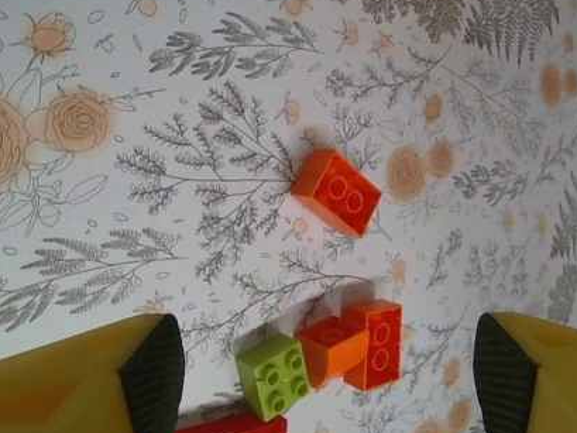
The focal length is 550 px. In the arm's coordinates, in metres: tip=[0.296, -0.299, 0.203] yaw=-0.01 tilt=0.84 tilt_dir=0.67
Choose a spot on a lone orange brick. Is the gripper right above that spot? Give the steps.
Lone orange brick: at (335, 191)
Going straight down, the gripper lands at: (40, 232)
Error right in the image ≈ 0.149 m
Error up in the image ≈ 0.011 m
Image right, in the arm's axes = (cos(yaw), sin(yaw)) = (cos(-0.01), sin(-0.01)) = (1.000, -0.010)
Image up, in the arm's axes = (-sin(yaw), cos(yaw)) = (0.010, 1.000)
Move = error right × image right + error up × image up = 0.149 × (1.000, -0.010) + 0.011 × (0.010, 1.000) = (0.149, 0.010) m
Goal = tip + move = (0.296, -0.299) + (0.149, 0.010) = (0.445, -0.289) m
Length of the move = √(0.149² + 0.010²) = 0.149 m
Lined up (within 0.02 m)? 0.149 ≥ 0.02, so no
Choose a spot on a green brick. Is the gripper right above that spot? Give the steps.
Green brick: at (274, 373)
Going straight down, the gripper lands at: (40, 232)
Error right in the image ≈ 0.109 m
Error up in the image ≈ -0.083 m
Image right, in the arm's axes = (cos(yaw), sin(yaw)) = (cos(-0.01), sin(-0.01)) = (1.000, -0.010)
Image up, in the arm's axes = (-sin(yaw), cos(yaw)) = (0.010, 1.000)
Move = error right × image right + error up × image up = 0.109 × (1.000, -0.010) + (-0.083) × (0.010, 1.000) = (0.108, -0.084) m
Goal = tip + move = (0.296, -0.299) + (0.108, -0.084) = (0.404, -0.383) m
Length of the move = √(0.108² + (-0.084)²) = 0.137 m
Lined up (within 0.02 m)? 0.137 ≥ 0.02, so no
